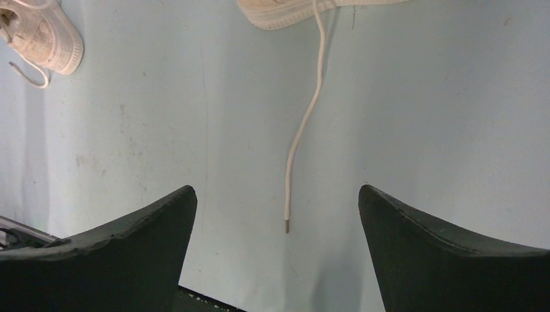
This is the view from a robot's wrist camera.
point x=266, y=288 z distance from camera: 37 centimetres
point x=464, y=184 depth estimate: 28 centimetres
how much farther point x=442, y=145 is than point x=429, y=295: 20 centimetres
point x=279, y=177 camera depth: 36 centimetres
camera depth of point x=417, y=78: 29 centimetres
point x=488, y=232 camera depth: 27 centimetres
